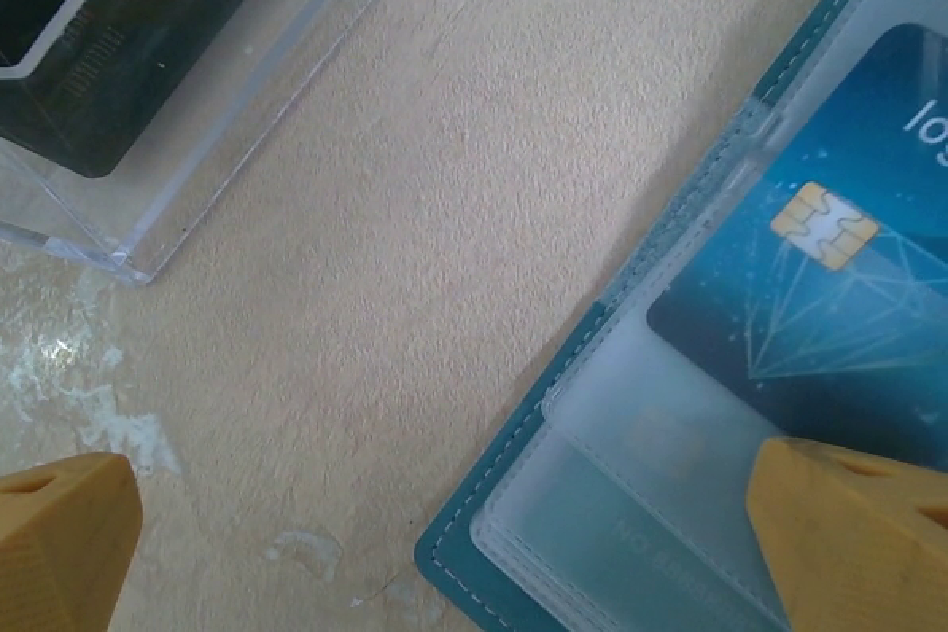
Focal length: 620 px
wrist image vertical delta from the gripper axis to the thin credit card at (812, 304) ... 24mm up
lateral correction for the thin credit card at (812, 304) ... 55mm right
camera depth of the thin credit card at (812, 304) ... 91mm
